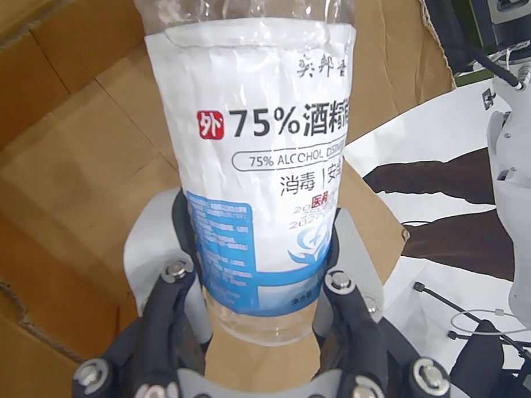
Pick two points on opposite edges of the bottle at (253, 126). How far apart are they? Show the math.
Actual size ≈ 5.6 cm
Endpoints: (168, 128), (347, 125)
Apparent size = √((347 − 168)² + (128 − 125)²) = 179 px
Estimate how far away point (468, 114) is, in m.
1.69
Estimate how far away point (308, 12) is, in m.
0.07
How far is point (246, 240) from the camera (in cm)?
9.2
